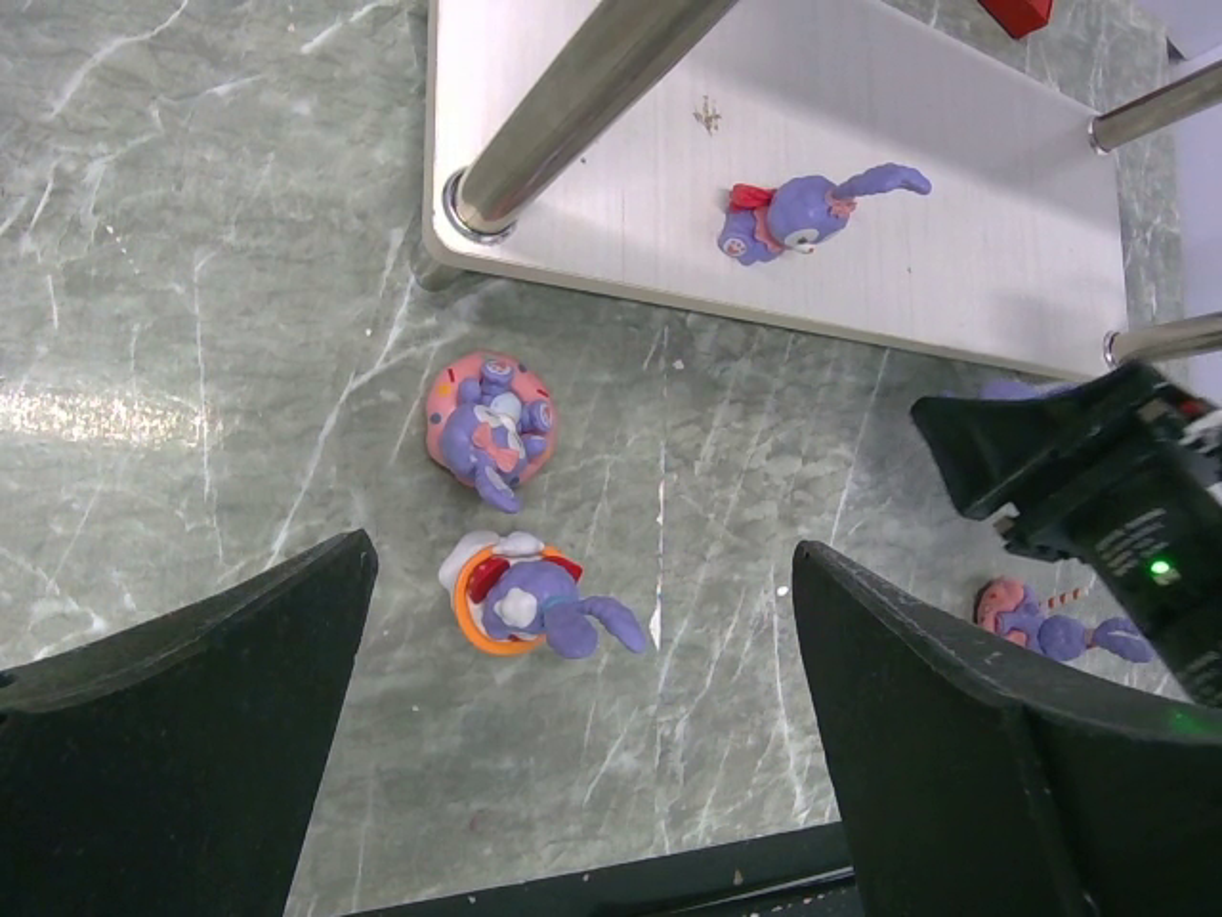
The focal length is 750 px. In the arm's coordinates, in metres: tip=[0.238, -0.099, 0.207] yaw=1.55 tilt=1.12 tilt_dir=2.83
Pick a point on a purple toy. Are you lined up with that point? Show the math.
Purple toy: at (799, 214)
Spot straight below the gripper: (359, 563)
Error right in the image ≈ 0.144 m
Error up in the image ≈ 0.146 m
Image right, in the arm's axes = (cos(yaw), sin(yaw)) = (cos(1.55), sin(1.55)) = (0.021, 1.000)
Image up, in the arm's axes = (-sin(yaw), cos(yaw)) = (-1.000, 0.021)
Move = error right × image right + error up × image up = 0.144 × (0.021, 1.000) + 0.146 × (-1.000, 0.021) = (-0.143, 0.147) m
New position = tip + move = (0.238, -0.099) + (-0.143, 0.147) = (0.095, 0.048) m
Length of the move = √((-0.143)² + 0.147²) = 0.205 m
Lined up (within 0.02 m)? 0.205 ≥ 0.02, so no
